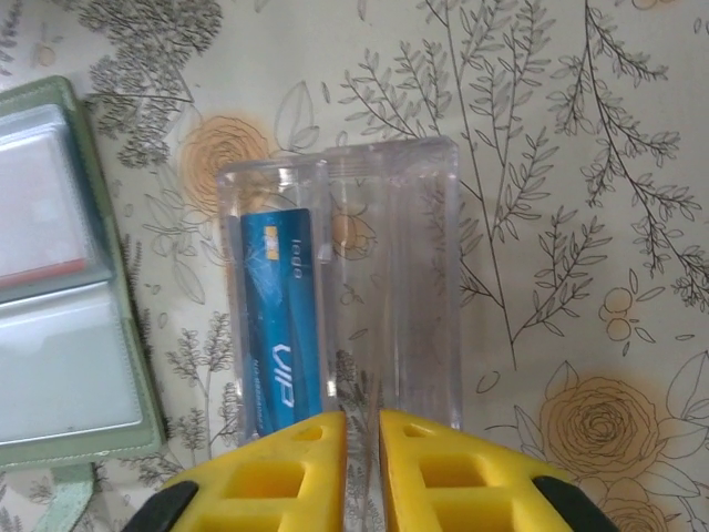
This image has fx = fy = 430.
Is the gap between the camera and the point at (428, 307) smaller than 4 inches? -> No
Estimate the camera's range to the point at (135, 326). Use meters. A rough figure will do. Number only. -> 0.18
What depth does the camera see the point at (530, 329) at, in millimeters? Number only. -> 158
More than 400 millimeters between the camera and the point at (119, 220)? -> No
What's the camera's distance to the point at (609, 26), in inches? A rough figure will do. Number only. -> 6
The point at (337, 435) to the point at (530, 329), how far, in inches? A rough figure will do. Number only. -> 4
